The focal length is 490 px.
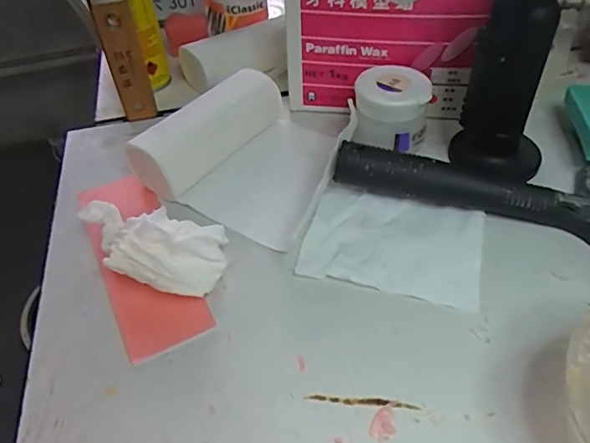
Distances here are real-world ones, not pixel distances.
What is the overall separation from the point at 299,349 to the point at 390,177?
117mm

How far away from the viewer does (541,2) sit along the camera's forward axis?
0.820ft

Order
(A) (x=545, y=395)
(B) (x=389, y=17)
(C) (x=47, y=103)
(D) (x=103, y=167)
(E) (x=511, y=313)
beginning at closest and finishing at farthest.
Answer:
(A) (x=545, y=395), (E) (x=511, y=313), (B) (x=389, y=17), (D) (x=103, y=167), (C) (x=47, y=103)

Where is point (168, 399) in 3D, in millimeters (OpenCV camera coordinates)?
(-61, 86, 233)

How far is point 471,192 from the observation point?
0.957ft

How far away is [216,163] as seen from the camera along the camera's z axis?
339 mm

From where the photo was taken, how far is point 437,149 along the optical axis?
1.150ft

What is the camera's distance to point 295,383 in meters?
0.236

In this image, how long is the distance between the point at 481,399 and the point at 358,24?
0.241 metres

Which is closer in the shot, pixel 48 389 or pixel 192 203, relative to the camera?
pixel 48 389

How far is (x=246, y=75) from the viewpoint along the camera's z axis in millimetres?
353

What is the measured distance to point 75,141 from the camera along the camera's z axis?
373 mm

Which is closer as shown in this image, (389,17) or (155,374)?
(155,374)

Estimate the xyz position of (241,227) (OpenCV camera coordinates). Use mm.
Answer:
(-33, 4, 304)

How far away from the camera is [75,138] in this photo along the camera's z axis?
0.374m

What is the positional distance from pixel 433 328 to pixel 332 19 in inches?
8.30

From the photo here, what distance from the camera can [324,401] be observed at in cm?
22.9

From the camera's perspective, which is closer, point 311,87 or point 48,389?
point 48,389

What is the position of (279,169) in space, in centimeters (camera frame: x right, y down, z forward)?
(-1.1, -3.6, 33.2)

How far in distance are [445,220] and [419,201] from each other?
19mm

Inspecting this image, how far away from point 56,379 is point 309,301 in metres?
0.134

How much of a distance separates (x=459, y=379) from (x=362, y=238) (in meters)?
0.098

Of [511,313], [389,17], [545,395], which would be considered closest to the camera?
[545,395]
